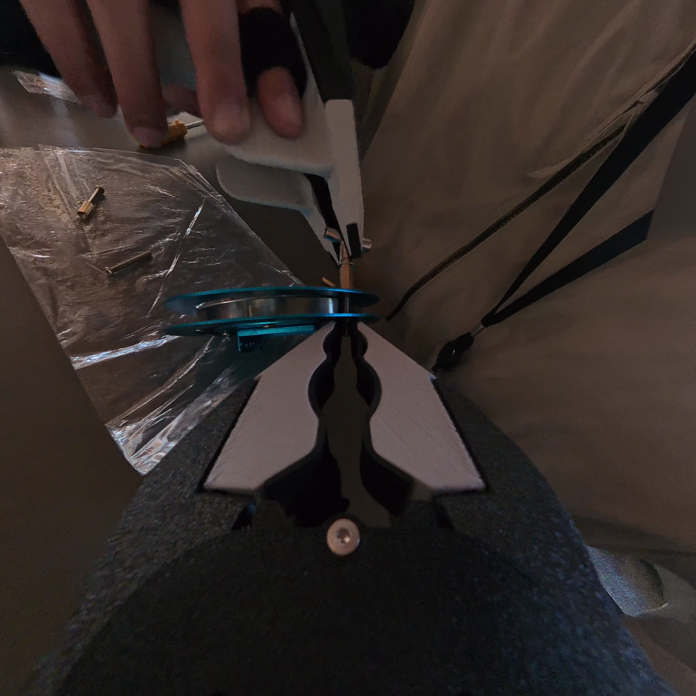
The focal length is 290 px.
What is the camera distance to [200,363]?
7.62 inches

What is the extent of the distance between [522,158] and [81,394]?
35.6cm

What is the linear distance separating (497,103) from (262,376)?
0.307 metres

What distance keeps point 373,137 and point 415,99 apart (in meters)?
0.059

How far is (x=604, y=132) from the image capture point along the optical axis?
21.1 centimetres

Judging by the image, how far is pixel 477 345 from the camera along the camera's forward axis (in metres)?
0.301

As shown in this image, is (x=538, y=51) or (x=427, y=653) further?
(x=538, y=51)

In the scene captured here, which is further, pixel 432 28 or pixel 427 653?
pixel 432 28

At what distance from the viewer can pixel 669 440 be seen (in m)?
0.193

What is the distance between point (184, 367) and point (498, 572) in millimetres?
193

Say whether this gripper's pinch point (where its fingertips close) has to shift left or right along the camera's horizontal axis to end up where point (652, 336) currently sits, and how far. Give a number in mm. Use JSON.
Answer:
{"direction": "right", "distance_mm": 211}

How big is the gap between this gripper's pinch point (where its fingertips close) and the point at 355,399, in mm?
91

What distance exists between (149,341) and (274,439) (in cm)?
16.2

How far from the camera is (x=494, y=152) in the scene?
258 millimetres

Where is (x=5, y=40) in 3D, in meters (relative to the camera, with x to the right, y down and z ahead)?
(-0.130, -0.117, 0.111)

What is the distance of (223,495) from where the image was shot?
6.2cm

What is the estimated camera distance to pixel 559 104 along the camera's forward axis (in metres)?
0.224

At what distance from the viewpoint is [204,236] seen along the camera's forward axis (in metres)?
0.269

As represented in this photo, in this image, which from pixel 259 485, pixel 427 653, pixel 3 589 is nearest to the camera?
pixel 427 653

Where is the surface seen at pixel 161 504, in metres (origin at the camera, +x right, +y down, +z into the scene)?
(-0.038, 0.032, 0.060)

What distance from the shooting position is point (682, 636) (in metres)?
0.194

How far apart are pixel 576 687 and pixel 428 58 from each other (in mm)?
389

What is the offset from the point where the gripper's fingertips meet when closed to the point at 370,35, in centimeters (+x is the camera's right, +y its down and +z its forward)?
(1.4, -18.3, 3.2)

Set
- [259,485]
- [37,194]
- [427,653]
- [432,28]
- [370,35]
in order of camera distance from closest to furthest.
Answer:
1. [427,653]
2. [259,485]
3. [370,35]
4. [37,194]
5. [432,28]

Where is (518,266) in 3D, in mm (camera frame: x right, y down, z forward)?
(155, -74, 267)

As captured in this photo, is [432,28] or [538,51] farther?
[432,28]

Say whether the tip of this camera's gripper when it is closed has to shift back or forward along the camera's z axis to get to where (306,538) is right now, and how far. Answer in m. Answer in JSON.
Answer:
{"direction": "back", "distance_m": 0.101}
